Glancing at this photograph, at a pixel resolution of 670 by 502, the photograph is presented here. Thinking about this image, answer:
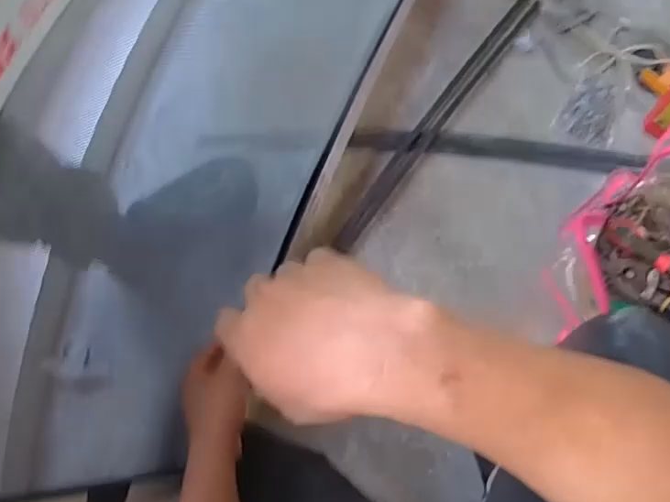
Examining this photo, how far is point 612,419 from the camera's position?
22.9 cm

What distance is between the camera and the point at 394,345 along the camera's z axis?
24.5 cm

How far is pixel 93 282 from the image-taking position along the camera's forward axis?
32.39 inches

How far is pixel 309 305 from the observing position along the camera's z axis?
10.68 inches

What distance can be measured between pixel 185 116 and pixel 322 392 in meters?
0.758

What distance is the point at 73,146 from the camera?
0.849 meters

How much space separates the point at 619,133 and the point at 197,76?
700 mm

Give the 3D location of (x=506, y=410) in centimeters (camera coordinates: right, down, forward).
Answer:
(7.6, 7.1, 23.6)

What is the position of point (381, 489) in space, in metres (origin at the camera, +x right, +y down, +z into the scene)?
(0.056, 0.305, 0.677)

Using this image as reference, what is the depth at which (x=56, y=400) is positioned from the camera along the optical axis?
776mm

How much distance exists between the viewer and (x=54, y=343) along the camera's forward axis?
78.1 centimetres

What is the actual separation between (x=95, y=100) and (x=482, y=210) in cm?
65.4

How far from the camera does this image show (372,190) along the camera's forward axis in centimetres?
81.2

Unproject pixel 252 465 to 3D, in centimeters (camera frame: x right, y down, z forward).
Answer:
(-8.3, 20.5, 51.5)

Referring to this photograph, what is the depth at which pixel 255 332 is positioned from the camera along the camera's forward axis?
11.29 inches
